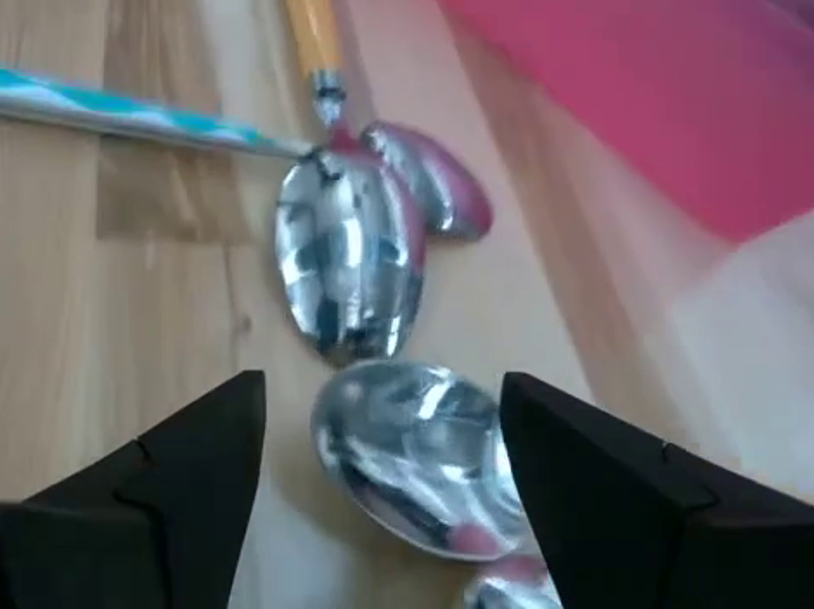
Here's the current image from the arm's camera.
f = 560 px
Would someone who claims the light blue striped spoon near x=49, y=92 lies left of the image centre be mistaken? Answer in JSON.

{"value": "no"}

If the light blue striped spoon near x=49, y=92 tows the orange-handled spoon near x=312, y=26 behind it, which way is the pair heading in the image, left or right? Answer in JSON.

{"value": "left"}

